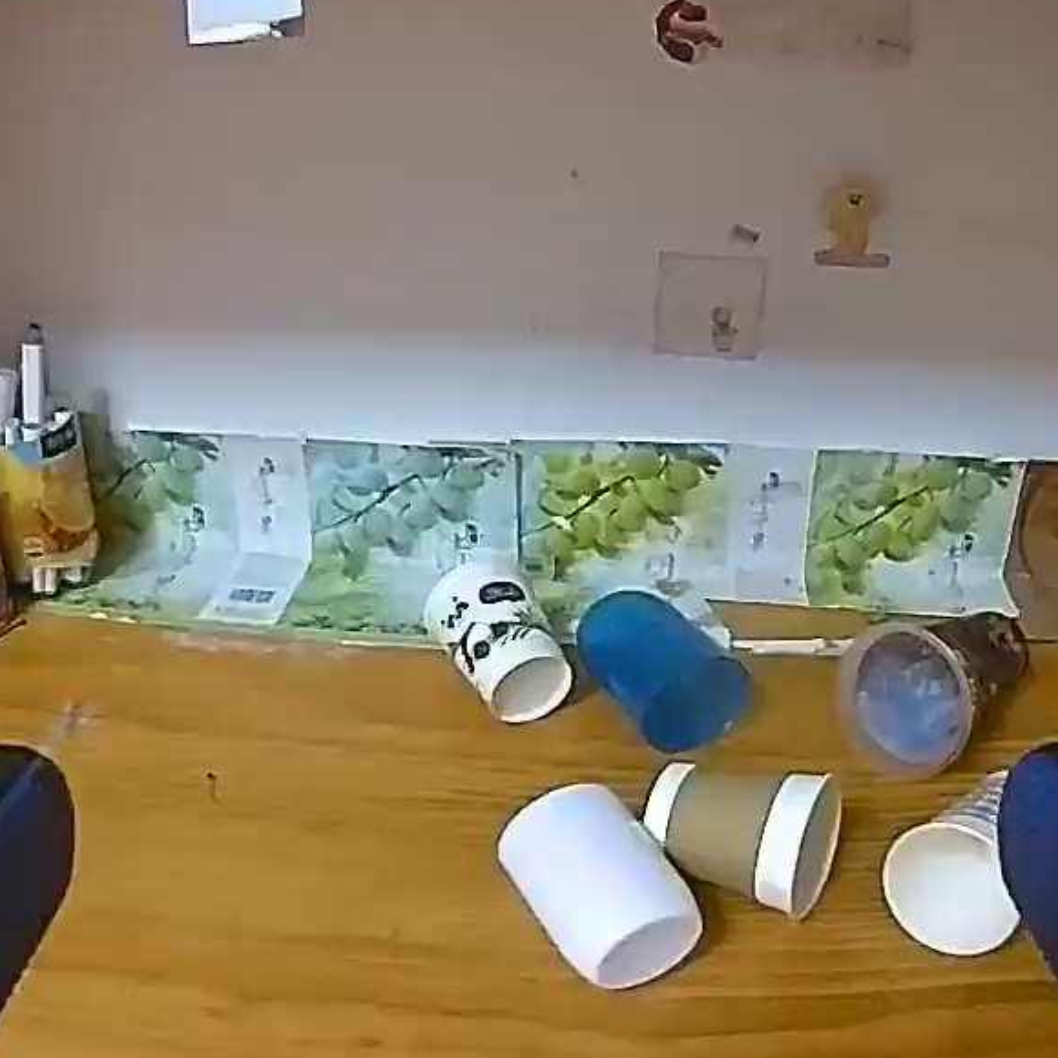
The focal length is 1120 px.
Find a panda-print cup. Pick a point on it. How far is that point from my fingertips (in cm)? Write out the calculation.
Where the fingertips would meet: pixel (521, 728), depth ~ 13.1 cm
Panda-print cup: pixel (498, 643), depth ~ 63.5 cm
Ahead = object depth - fingertip depth = 63.5 - 13.1 = 50.4 cm
Right of the fingertips ~ -1.4 cm
Down from the fingertips ~ 8.4 cm
Total distance = sqrt(ahead**2 + right**2 + down**2) = sqrt(50.4**2 + (-1.4)**2 + 8.4**2) = 51.1 cm
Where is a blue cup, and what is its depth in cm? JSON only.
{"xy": [663, 670], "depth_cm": 61.4}
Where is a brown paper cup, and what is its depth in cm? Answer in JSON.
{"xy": [750, 834], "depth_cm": 48.1}
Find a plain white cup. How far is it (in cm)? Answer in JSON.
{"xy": [599, 889], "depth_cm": 45.7}
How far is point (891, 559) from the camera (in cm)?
77.9
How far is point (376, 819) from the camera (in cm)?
56.5
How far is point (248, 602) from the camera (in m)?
0.769
